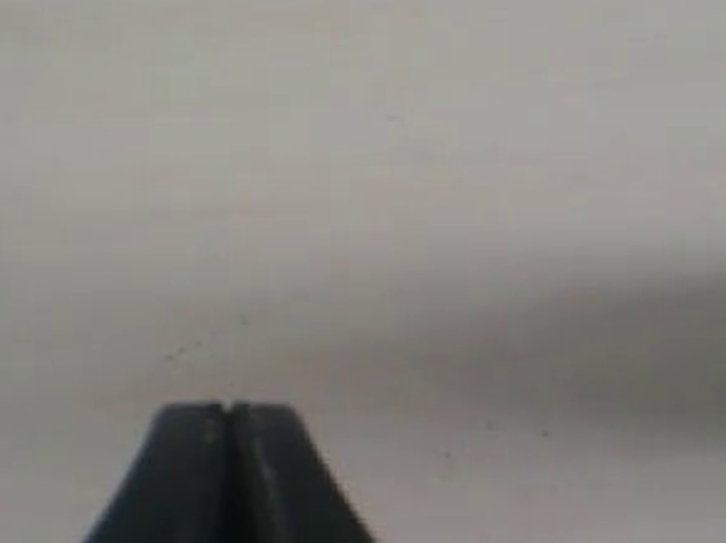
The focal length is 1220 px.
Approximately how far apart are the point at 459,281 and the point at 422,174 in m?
0.062

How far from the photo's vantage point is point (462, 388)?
0.374 meters

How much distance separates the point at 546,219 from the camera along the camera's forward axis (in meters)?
0.439

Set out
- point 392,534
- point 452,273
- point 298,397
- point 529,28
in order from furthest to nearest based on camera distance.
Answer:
point 529,28, point 452,273, point 298,397, point 392,534

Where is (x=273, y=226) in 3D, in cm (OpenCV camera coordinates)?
(-3.2, -1.6, 43.4)

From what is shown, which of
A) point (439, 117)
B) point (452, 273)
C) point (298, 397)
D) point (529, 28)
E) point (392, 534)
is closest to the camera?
point (392, 534)

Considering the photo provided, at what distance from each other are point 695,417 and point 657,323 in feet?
0.132

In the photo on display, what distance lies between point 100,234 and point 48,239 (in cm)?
1.9

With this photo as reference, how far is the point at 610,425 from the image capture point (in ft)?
1.200

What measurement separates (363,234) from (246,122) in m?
0.086

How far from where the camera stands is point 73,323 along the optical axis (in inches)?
15.45

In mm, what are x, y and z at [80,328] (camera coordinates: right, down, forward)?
(-91, 19, 390)

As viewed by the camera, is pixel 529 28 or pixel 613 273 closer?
pixel 613 273

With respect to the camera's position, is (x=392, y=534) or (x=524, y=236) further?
(x=524, y=236)

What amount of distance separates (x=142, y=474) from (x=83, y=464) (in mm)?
258

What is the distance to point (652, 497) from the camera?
1.134ft

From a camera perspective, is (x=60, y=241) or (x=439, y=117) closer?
(x=60, y=241)

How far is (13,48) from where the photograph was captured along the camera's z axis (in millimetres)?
531

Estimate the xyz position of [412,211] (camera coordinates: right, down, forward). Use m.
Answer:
(0.018, -0.021, 0.441)

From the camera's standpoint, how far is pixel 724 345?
1.286ft

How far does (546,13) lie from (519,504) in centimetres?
28.1

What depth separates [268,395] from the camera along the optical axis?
1.216ft

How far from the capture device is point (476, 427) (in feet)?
1.193
